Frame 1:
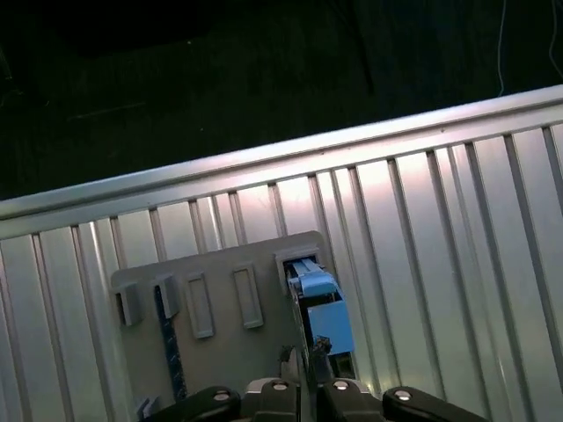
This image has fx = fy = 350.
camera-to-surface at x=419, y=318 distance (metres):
0.338
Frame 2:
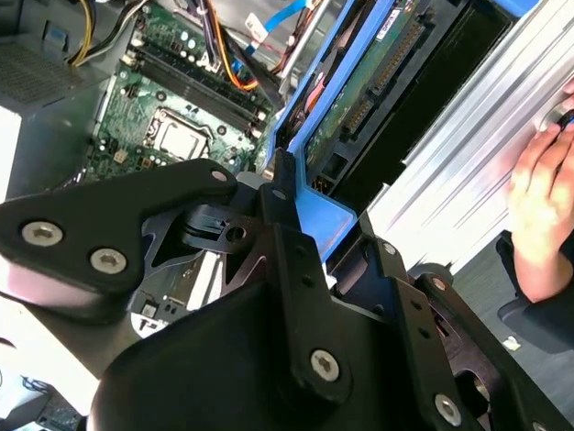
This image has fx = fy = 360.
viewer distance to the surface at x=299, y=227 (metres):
0.106
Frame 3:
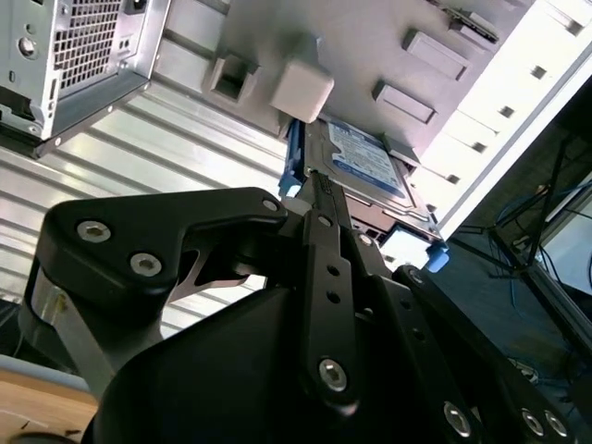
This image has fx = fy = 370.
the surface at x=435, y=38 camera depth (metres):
0.302
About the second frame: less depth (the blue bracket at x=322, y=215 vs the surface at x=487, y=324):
blue bracket at x=322, y=215
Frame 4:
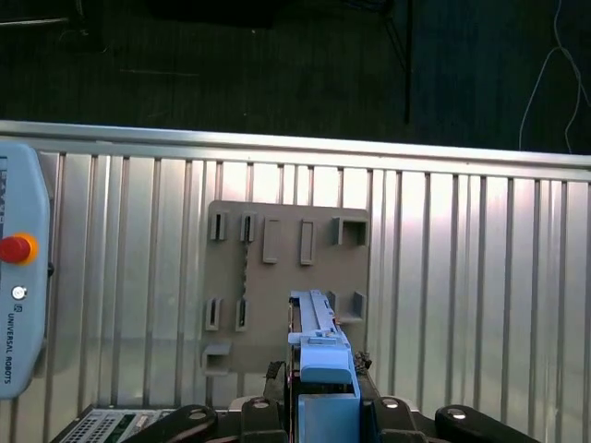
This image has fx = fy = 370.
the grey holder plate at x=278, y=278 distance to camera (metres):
0.466
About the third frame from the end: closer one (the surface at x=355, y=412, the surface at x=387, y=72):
surface at x=355, y=412
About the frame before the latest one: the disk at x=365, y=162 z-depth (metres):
0.275
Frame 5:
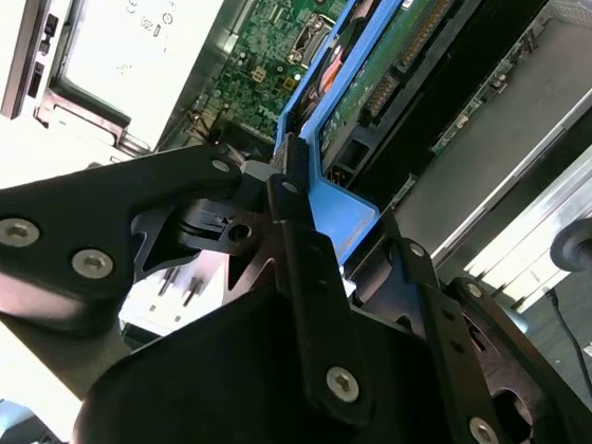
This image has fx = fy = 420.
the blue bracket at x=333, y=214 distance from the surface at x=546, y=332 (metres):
1.998
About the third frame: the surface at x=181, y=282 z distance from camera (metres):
0.098
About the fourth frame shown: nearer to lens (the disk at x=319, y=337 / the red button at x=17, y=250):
disk
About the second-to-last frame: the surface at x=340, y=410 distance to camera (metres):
0.125
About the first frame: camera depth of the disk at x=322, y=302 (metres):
0.190
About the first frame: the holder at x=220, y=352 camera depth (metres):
0.327
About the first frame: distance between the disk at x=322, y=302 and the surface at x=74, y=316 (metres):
0.269
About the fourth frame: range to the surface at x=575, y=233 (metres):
0.507
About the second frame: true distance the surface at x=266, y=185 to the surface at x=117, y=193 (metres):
0.049
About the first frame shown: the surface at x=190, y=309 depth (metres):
0.318
